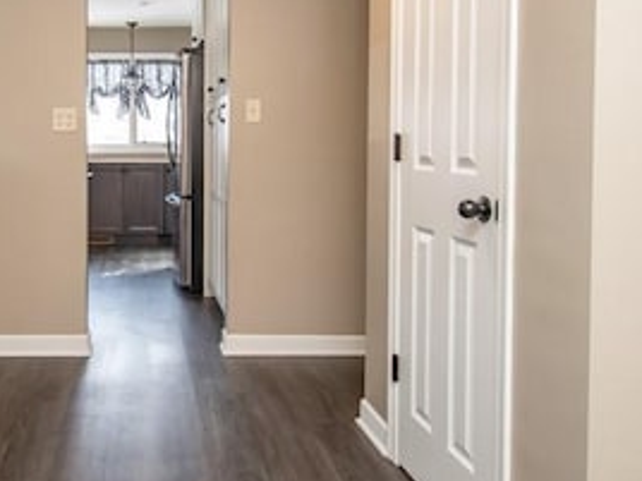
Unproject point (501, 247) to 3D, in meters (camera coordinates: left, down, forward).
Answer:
(-0.39, 0.00, 1.63)

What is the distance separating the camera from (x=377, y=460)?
7.66 ft

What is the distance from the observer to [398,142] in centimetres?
215

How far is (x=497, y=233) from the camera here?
65.0 inches

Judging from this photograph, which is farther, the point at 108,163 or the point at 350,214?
the point at 108,163

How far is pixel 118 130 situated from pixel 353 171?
13.5ft

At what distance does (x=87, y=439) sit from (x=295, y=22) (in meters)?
2.11

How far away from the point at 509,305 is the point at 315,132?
1747 mm

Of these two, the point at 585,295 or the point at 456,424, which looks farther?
the point at 456,424

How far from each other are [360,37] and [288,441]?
1.92 m

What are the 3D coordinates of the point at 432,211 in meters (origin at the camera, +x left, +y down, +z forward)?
(-0.29, -0.10, 1.97)

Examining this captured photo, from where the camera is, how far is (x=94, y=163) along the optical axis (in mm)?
6015

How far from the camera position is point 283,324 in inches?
129

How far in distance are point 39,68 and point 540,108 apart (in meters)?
2.28

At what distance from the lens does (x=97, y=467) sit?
2.04 meters

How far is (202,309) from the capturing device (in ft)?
13.1

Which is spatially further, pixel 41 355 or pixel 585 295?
pixel 41 355

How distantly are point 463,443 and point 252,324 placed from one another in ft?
4.91

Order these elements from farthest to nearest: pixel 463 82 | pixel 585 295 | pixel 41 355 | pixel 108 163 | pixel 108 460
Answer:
pixel 108 163
pixel 41 355
pixel 108 460
pixel 463 82
pixel 585 295

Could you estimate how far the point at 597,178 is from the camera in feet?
4.48

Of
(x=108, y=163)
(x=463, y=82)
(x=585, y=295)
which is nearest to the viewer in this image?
(x=585, y=295)

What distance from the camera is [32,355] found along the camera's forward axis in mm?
2933

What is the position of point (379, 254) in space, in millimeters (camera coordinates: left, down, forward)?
(-176, 35, 2382)
